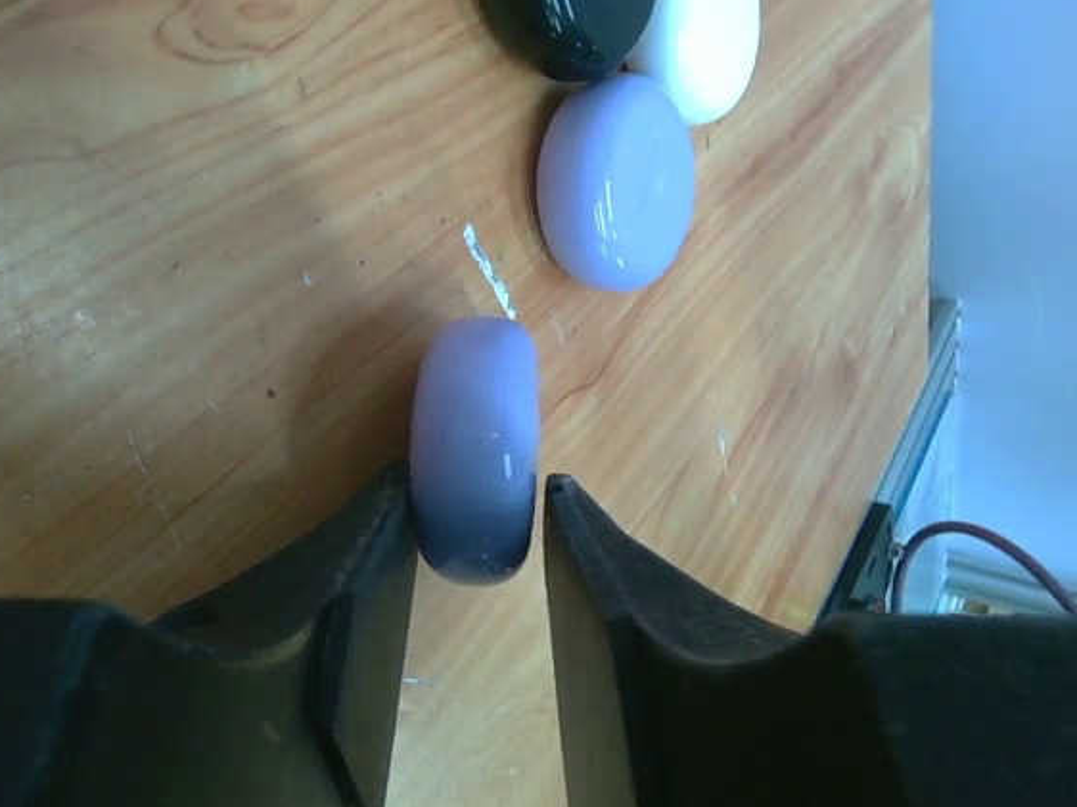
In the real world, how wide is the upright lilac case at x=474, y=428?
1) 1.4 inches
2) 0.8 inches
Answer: 2)
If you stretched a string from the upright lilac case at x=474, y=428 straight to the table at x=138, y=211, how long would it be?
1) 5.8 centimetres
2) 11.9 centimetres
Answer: 1)
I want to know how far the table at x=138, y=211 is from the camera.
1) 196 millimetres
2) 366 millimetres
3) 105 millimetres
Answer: 3)
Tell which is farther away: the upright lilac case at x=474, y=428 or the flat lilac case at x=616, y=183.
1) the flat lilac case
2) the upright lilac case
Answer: 1)
